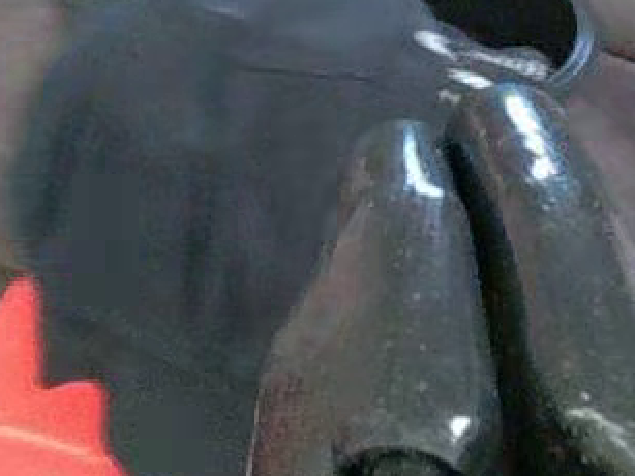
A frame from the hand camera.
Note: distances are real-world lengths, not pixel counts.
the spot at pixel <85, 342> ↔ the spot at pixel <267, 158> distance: 4.6 in
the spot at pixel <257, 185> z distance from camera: 12.5 in
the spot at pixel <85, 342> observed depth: 14.2 in
